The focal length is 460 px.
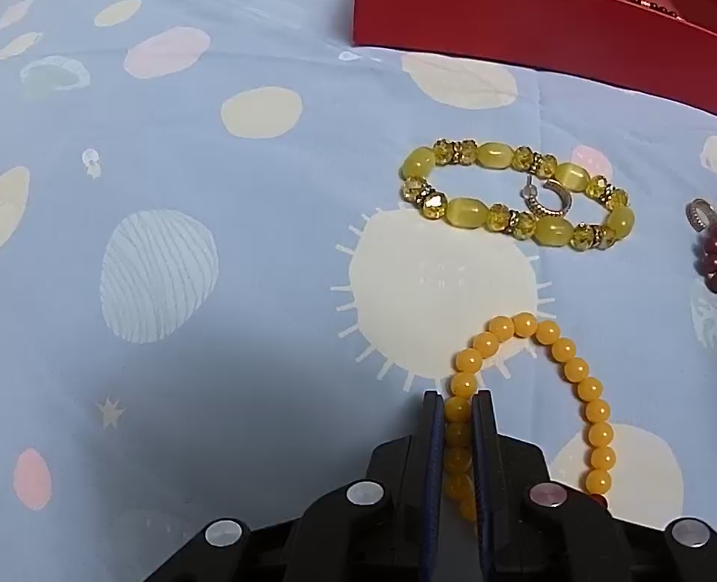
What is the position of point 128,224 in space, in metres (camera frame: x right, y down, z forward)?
(-0.085, -0.023, 0.153)

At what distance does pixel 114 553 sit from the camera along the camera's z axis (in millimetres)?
105

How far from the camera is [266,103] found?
17.9 centimetres

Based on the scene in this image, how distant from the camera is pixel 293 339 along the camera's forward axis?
135 millimetres

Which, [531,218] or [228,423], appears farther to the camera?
[531,218]

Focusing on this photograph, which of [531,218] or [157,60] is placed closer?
[531,218]

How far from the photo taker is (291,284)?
5.61 inches

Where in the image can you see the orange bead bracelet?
(530, 389)

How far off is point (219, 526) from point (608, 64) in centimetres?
23.7

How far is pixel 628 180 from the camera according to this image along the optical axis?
16.3cm

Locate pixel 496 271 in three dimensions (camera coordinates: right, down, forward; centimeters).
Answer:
(4.4, -0.6, 14.5)

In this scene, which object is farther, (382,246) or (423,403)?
(382,246)

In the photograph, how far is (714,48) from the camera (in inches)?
6.01

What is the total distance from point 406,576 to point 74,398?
11.7 centimetres

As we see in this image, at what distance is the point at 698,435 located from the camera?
116 millimetres

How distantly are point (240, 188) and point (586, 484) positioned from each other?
0.147 metres

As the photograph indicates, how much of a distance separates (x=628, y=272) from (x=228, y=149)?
156 mm

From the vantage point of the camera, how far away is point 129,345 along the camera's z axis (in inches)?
5.25
